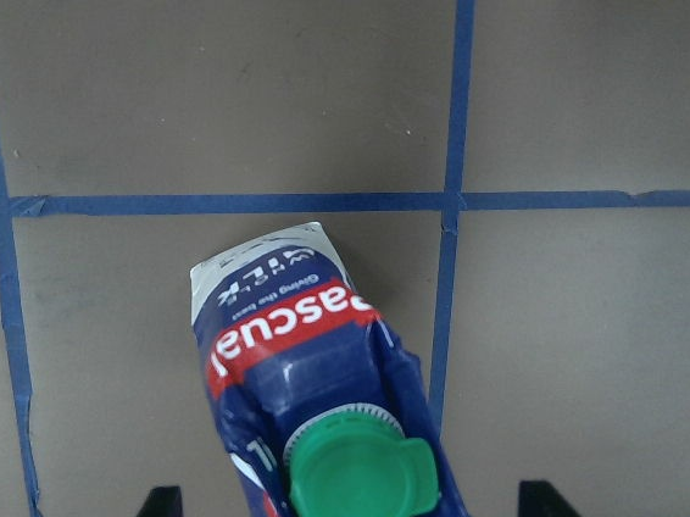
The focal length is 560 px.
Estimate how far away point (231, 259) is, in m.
0.236
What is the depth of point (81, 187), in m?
0.282
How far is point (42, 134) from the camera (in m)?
0.273
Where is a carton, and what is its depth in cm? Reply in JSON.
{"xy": [302, 355], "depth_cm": 14.1}
